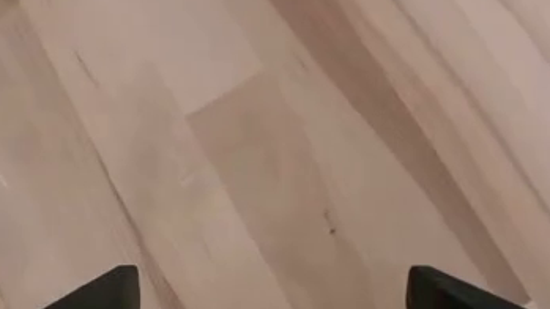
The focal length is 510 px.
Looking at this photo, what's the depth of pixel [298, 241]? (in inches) About 9.3 in.
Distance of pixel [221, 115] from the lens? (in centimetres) Around 25.1 cm.
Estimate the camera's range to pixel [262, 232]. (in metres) Somewhere near 0.238 m.
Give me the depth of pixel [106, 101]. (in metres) About 0.256 m.
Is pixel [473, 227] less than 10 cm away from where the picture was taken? Nope.
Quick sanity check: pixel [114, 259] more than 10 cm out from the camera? Yep.
